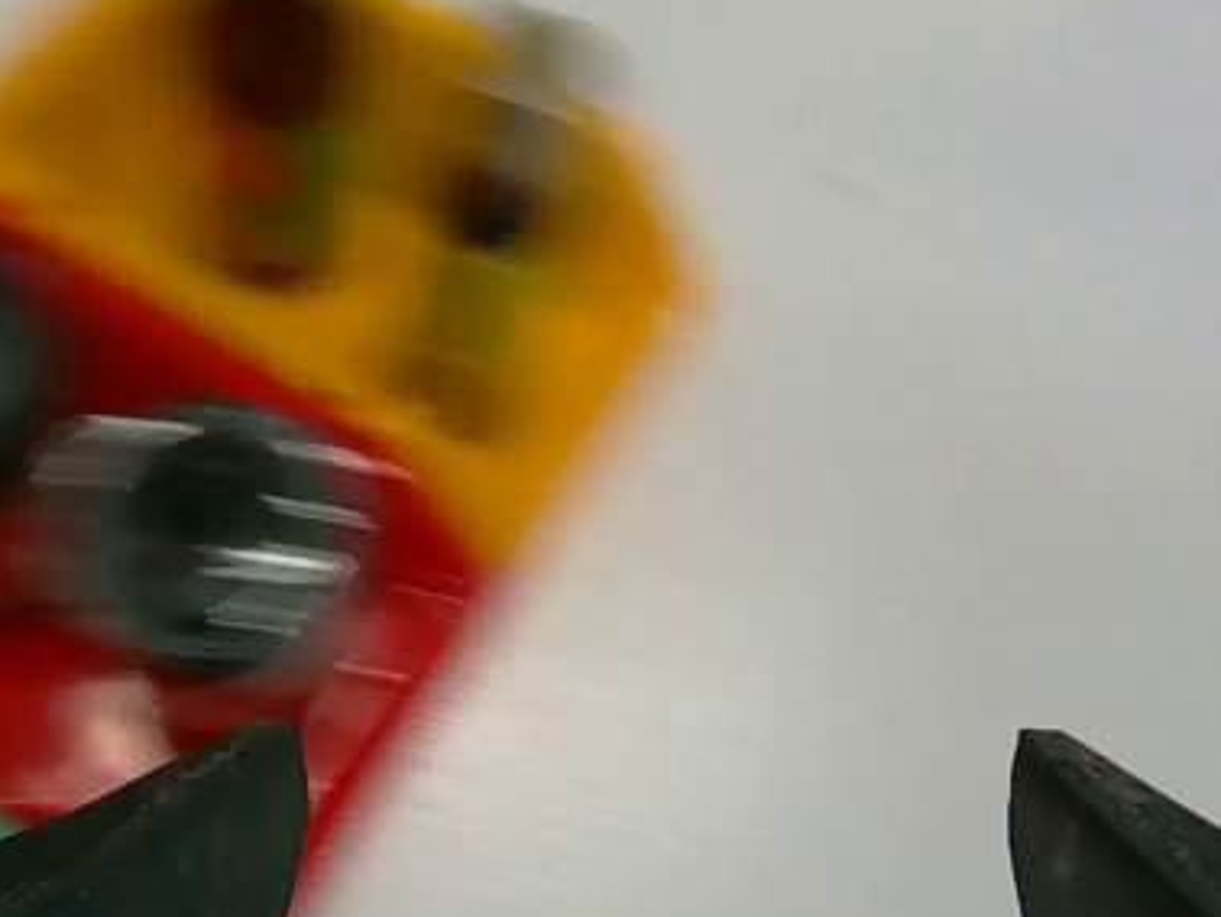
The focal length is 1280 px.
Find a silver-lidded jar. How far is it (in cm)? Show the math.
Location: (208, 539)
Edge pixels: (204, 403), (204, 682)
Size in pixels = 682 − 403 = 279 px
Physical size ≈ 6.0 cm
Distance = focal length × physical size / size in pixels = 1280 × 6.0 / 279 = 27.5 cm
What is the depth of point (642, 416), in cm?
42.7
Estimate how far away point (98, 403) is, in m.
0.302
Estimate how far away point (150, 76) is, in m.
0.381
